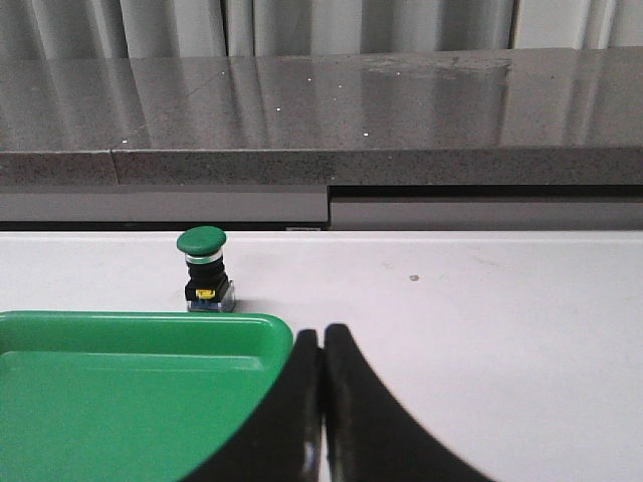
Measured from the camera, the farther of the point at x=90, y=408 and the point at x=484, y=207 is the point at x=484, y=207.
Measured from the camera, the farther of the point at x=483, y=335 and the point at x=275, y=437 is the point at x=483, y=335.
Measured from the camera, the farther of the point at x=46, y=155 and the point at x=622, y=349 is the point at x=46, y=155.
